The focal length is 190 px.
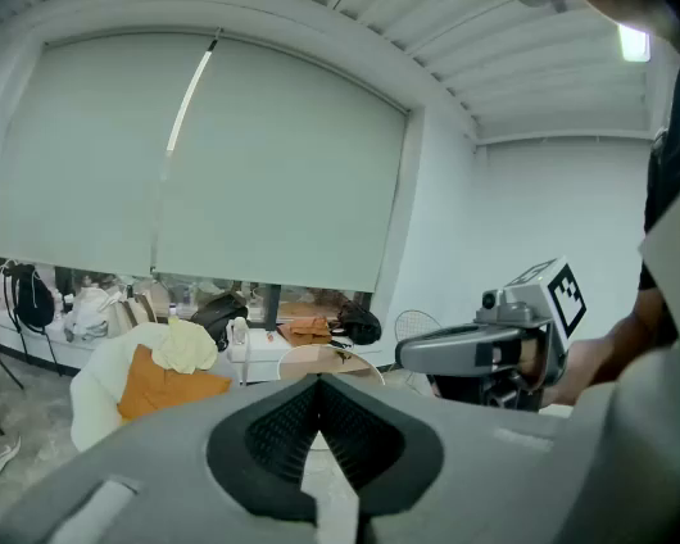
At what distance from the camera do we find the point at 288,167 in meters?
1.215

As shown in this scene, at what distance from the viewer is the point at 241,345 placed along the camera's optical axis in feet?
3.667

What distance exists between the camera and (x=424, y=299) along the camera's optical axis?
6.057 ft

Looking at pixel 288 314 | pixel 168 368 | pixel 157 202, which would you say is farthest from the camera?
pixel 288 314

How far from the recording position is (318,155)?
4.263ft

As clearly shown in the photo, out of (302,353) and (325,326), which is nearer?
(302,353)

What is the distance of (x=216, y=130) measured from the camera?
0.937 m

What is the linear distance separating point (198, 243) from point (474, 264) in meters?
2.651

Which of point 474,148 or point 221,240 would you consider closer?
point 221,240

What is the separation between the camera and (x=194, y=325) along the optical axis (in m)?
0.883

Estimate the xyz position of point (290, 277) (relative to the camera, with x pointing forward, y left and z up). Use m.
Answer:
(1.380, 0.360, -0.041)

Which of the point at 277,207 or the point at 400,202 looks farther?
the point at 400,202

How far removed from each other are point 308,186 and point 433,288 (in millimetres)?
1507

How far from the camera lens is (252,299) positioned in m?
1.499

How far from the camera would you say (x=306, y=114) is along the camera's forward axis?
1186 mm

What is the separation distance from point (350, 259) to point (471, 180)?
1.809 metres

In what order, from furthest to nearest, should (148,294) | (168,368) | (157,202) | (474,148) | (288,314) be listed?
(474,148), (288,314), (148,294), (157,202), (168,368)

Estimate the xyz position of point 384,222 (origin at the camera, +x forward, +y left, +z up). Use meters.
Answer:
(1.694, -0.396, 0.440)

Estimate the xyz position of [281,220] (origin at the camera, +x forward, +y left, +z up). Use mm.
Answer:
(1268, 396, 360)

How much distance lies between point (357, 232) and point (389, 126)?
106.7cm

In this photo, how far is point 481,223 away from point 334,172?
180.6cm

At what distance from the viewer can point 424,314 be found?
1.864 m

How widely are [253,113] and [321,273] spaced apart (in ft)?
4.128
